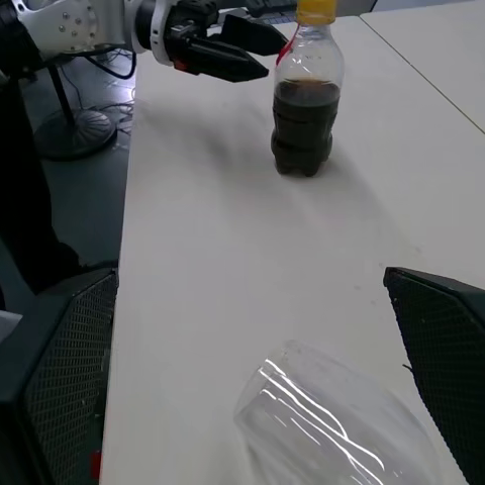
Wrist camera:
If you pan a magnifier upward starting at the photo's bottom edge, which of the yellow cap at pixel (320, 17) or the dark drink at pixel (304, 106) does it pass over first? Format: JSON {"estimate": "the dark drink"}
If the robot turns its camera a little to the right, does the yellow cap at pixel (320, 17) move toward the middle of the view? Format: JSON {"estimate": "yes"}
